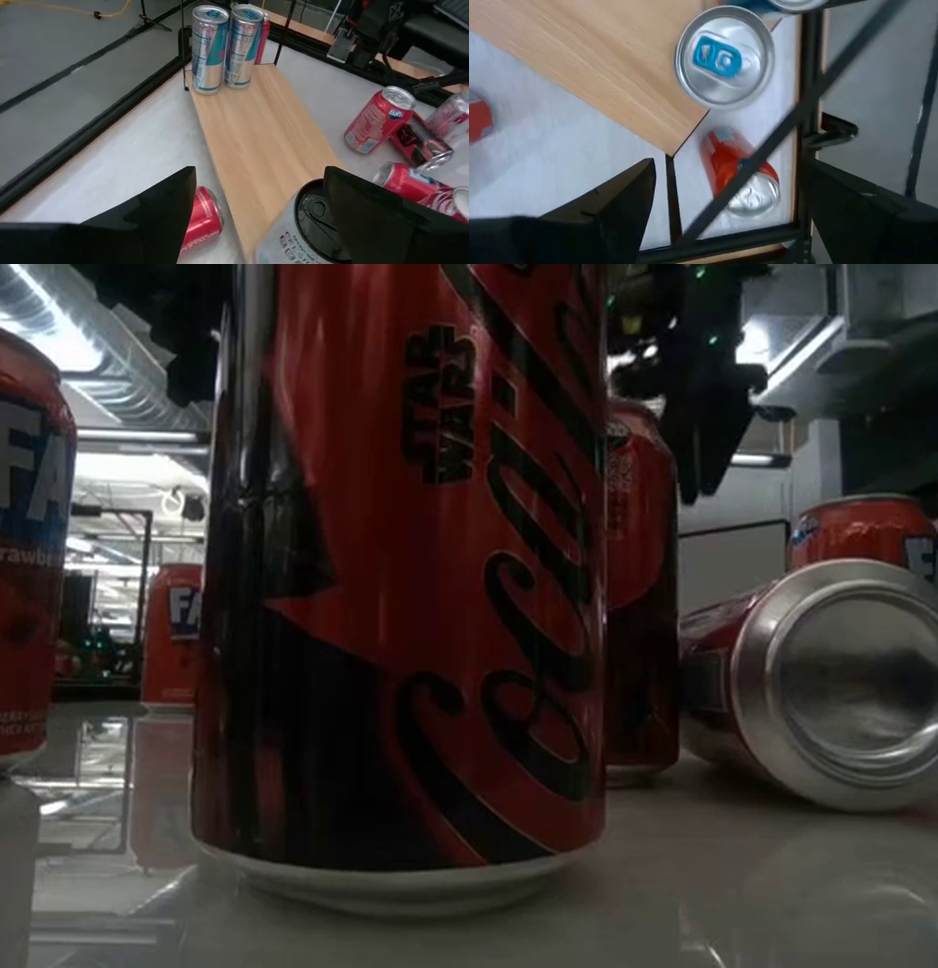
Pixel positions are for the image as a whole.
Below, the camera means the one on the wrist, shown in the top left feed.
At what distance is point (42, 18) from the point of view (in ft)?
6.771

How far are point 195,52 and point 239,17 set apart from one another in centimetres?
8.5

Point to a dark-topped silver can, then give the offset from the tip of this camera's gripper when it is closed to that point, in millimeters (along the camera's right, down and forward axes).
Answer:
[315,227], offset (38, 37, 33)

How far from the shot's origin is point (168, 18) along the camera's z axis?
2.371 meters

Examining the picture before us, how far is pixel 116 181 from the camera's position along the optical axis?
347mm

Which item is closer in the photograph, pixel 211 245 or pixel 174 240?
pixel 174 240

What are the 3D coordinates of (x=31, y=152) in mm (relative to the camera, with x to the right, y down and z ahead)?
(-1115, 95, 1273)

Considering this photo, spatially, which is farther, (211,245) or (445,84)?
(445,84)

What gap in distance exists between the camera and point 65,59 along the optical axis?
178.3 centimetres

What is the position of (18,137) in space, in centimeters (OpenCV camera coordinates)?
(-122.6, 1.6, 131.6)

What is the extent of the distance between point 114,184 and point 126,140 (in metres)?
0.079

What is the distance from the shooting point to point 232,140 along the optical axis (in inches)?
14.74

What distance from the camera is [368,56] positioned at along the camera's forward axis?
590 millimetres

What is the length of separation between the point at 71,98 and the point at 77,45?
630 millimetres

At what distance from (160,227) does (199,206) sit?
0.217m

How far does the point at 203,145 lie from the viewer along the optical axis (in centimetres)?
41.2

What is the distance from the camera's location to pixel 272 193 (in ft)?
1.070
